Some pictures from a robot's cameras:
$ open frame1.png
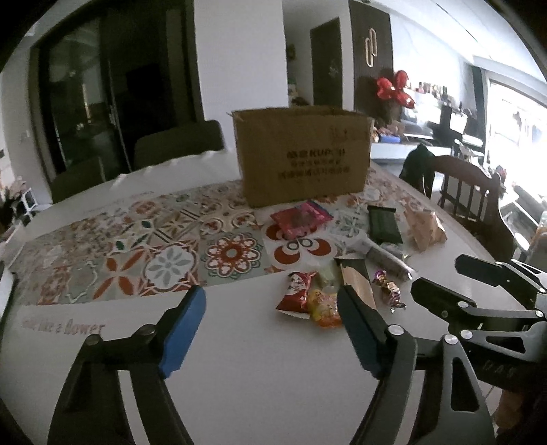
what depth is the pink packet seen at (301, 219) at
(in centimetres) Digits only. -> 29.7
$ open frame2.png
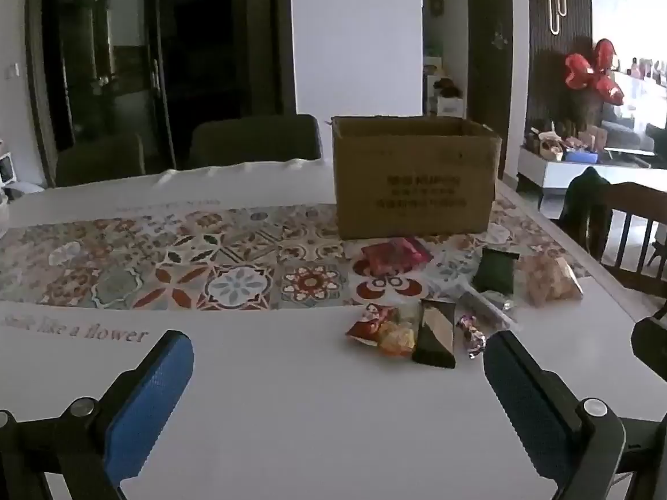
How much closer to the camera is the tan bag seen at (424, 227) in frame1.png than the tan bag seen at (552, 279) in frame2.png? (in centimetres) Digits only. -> 10.1
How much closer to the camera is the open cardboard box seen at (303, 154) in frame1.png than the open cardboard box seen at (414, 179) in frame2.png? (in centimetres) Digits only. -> 15.2
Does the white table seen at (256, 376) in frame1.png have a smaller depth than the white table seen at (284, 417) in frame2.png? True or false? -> true
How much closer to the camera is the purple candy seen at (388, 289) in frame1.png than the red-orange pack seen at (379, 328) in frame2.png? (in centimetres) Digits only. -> 13.2
